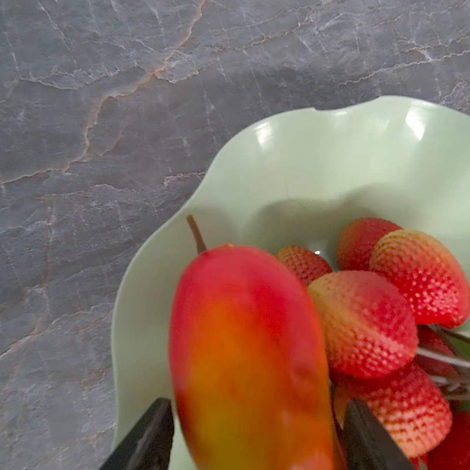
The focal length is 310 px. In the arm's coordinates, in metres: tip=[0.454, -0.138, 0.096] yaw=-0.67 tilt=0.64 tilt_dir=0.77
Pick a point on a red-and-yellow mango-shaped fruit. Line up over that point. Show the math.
Red-and-yellow mango-shaped fruit: pixel (246, 337)
Where the gripper would land: (253, 420)
Error right in the image ≈ -0.003 m
Error up in the image ≈ 0.025 m
Image right, in the arm's axes = (cos(yaw), sin(yaw)) = (cos(-0.67), sin(-0.67)) = (0.784, -0.621)
Image up, in the arm's axes = (-sin(yaw), cos(yaw)) = (0.621, 0.784)
Move = error right × image right + error up × image up = -0.003 × (0.784, -0.621) + 0.025 × (0.621, 0.784) = (0.013, 0.021) m
New position = tip + move = (0.454, -0.138) + (0.013, 0.021) = (0.467, -0.117) m
Distance to move = √(0.013² + 0.021²) = 0.025 m
Already lined up (within 0.02 m)? 0.025 ≥ 0.02, so no
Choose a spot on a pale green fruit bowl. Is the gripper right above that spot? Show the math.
Pale green fruit bowl: pixel (398, 159)
Where the gripper would land: (253, 420)
Error right in the image ≈ 0.074 m
Error up in the image ≈ 0.097 m
Image right, in the arm's axes = (cos(yaw), sin(yaw)) = (cos(-0.67), sin(-0.67)) = (0.784, -0.621)
Image up, in the arm's axes = (-sin(yaw), cos(yaw)) = (0.621, 0.784)
Move = error right × image right + error up × image up = 0.074 × (0.784, -0.621) + 0.097 × (0.621, 0.784) = (0.118, 0.030) m
New position = tip + move = (0.454, -0.138) + (0.118, 0.030) = (0.572, -0.108) m
Distance to move = √(0.118² + 0.030²) = 0.122 m
Lined up (within 0.02 m)? 0.122 ≥ 0.02, so no
